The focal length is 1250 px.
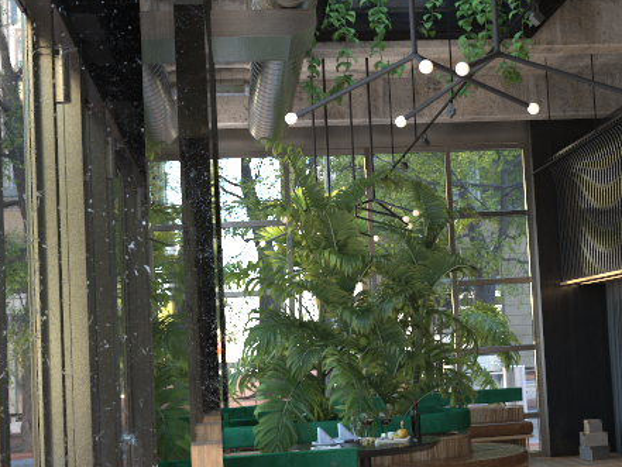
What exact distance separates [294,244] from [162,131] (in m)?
12.8

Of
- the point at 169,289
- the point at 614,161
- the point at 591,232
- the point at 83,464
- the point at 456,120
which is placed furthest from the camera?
the point at 456,120

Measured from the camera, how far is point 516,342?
48.8 feet

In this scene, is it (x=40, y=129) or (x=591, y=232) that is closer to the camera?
(x=40, y=129)

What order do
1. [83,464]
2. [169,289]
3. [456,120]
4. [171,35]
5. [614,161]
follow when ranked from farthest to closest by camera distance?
[456,120], [614,161], [171,35], [169,289], [83,464]

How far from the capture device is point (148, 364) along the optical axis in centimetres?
155

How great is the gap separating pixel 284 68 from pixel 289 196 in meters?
5.60

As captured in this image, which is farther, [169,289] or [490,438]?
[490,438]

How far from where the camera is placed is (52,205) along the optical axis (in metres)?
1.56

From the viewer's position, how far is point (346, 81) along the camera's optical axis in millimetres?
9970

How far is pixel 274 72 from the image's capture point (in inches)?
371

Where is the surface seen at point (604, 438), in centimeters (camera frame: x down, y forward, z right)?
(232, 1393, 333)

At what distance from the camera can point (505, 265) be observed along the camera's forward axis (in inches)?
589

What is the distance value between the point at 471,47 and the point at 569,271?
4835 mm

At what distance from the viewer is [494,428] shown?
14.1 metres

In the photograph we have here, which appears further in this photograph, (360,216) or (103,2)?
(360,216)

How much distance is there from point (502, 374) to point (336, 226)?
4675 millimetres

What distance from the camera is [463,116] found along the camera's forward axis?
14199 mm

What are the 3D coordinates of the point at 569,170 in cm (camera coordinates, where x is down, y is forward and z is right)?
(-73, 1424, 298)

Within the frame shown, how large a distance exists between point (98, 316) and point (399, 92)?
12.8 metres

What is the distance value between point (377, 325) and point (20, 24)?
951 centimetres

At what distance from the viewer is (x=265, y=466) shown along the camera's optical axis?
746 cm

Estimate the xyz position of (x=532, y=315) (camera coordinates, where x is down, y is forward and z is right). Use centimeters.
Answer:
(99, 1490, 267)
